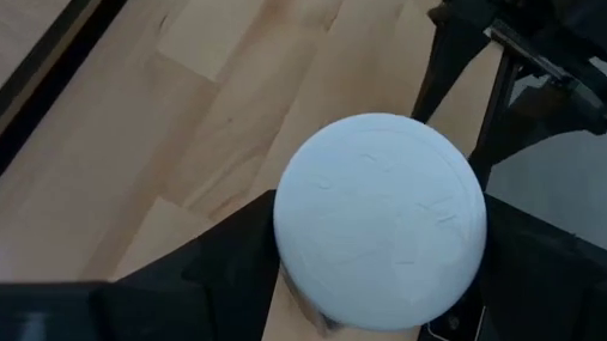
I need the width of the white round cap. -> 4.7 cm
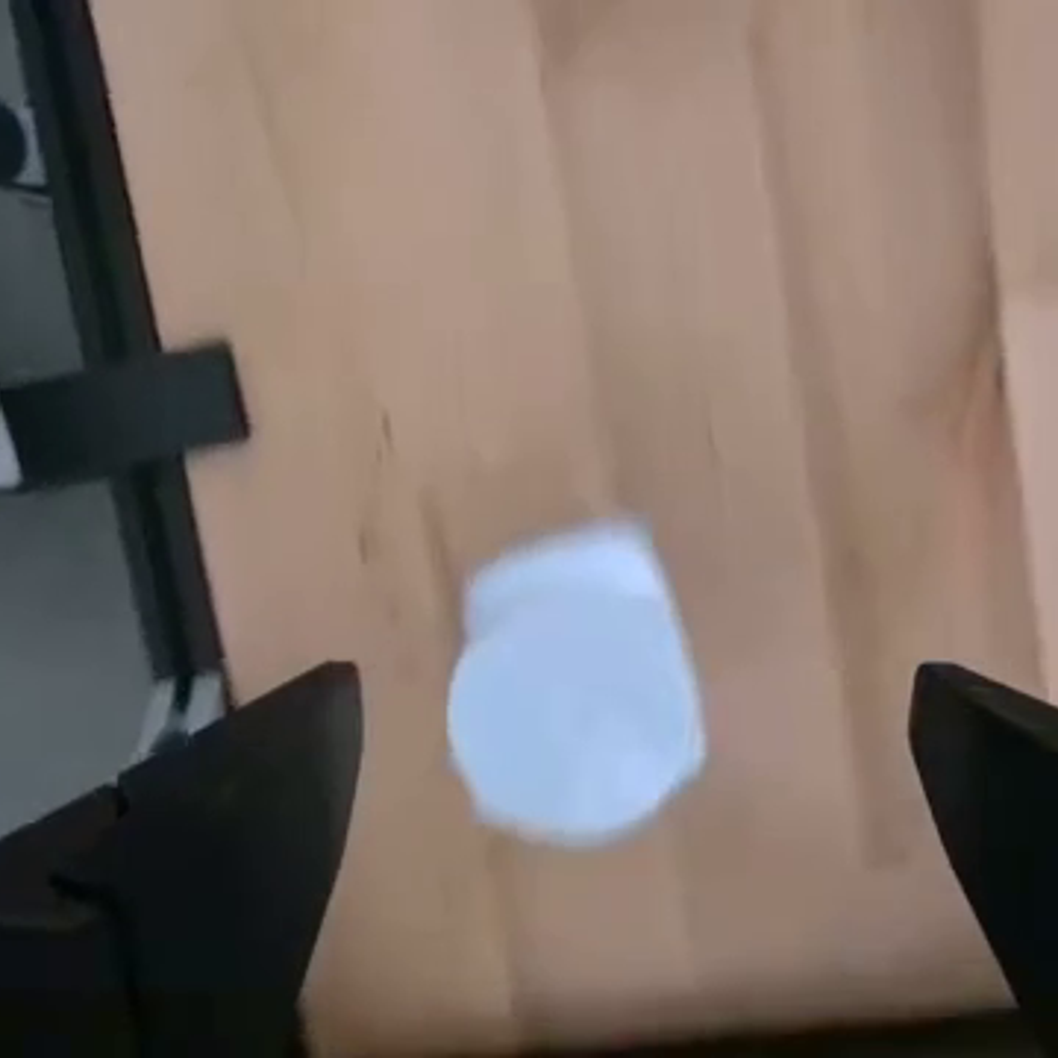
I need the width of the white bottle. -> 3.9 cm
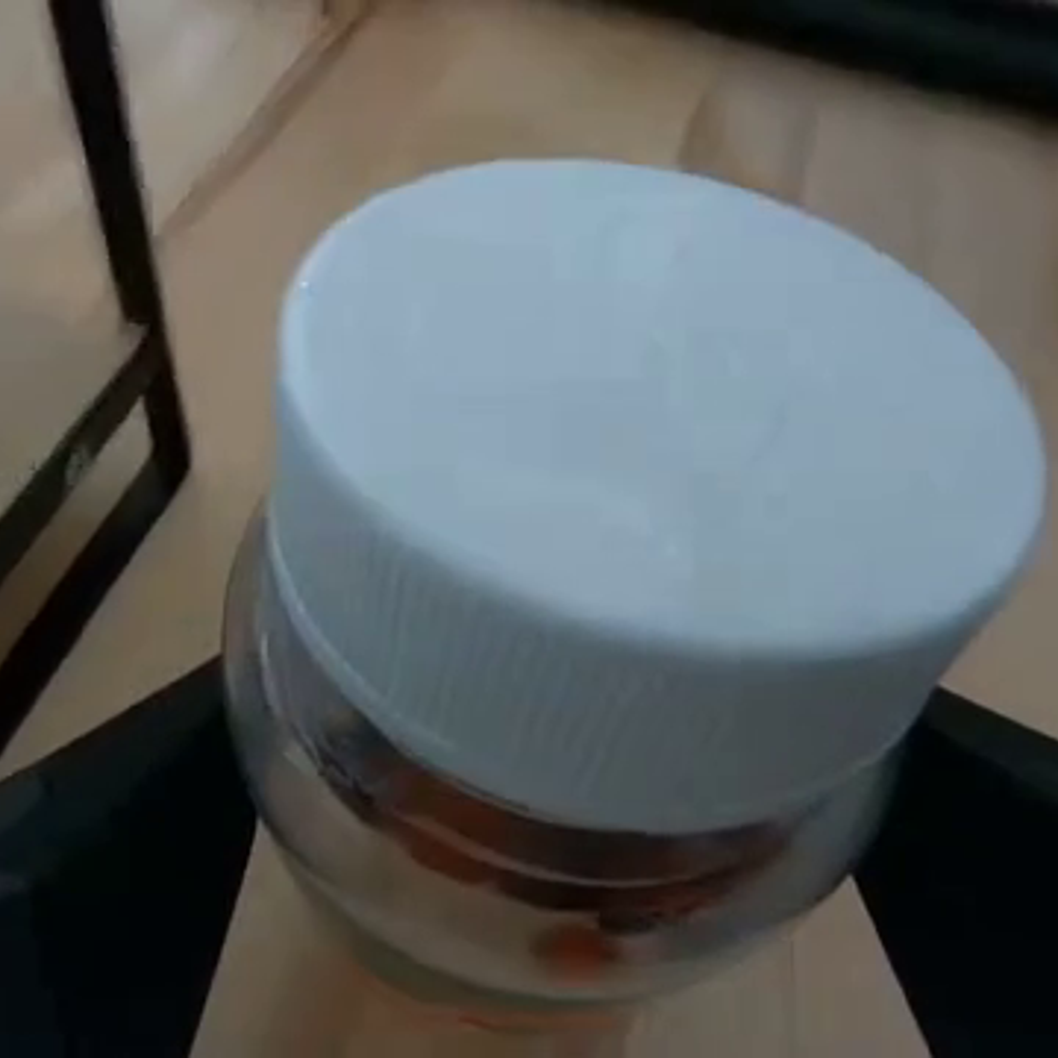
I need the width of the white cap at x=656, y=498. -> 4.8 cm
